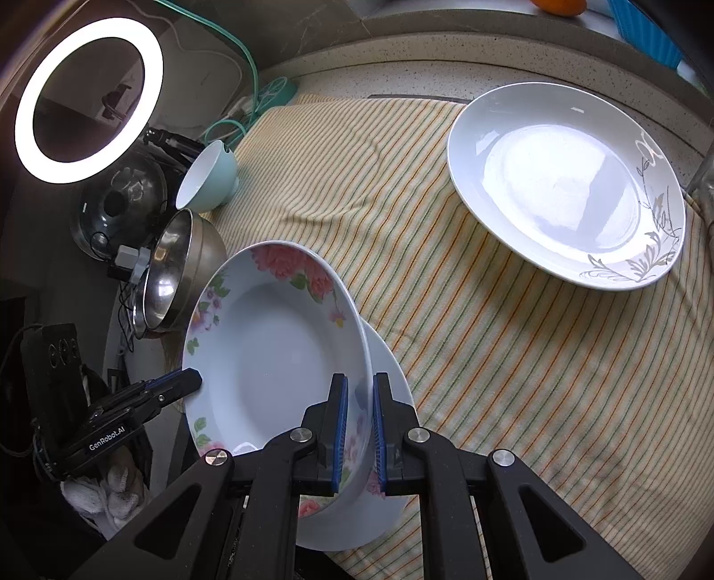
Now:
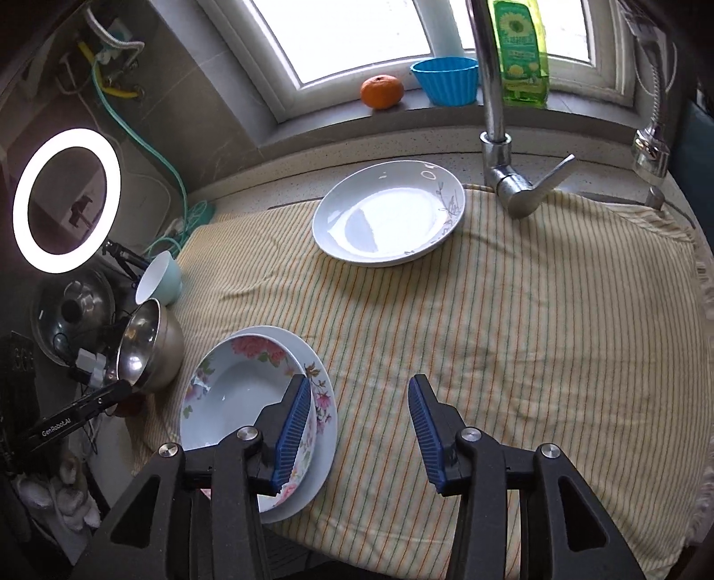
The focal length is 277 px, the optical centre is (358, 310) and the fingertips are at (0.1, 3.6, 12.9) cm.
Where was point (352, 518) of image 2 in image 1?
[382, 559]
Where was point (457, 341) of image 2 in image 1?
[599, 436]
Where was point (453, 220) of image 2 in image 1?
[663, 243]
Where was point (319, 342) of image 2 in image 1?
[419, 352]
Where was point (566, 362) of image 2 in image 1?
[664, 500]
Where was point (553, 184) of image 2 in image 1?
out of view
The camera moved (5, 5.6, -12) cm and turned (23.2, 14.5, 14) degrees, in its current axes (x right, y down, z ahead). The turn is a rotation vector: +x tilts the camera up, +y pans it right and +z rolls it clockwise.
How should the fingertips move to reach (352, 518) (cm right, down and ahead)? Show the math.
In image 1: (382, 559)
Lens distortion: too large to triangulate
Depth by eye ≈ 18.8 cm
Right of the camera ≈ -0.5 cm
Down from the camera ≈ 17.9 cm
From the fingertips = (right, down, depth) − fingertips = (-0.5, 17.9, 18.8) − (0.1, 3.6, 12.9) = (-0.6, 14.3, 5.9) cm
Between the fingers? no
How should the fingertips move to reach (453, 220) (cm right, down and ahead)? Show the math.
In image 1: (663, 243)
Lens distortion: too large to triangulate
Depth by eye ≈ 26.5 cm
Right of the camera ≈ 9.8 cm
Down from the camera ≈ -9.3 cm
From the fingertips = (right, down, depth) − fingertips = (9.8, -9.3, 26.5) − (0.1, 3.6, 12.9) = (9.7, -12.9, 13.6) cm
Between the fingers? no
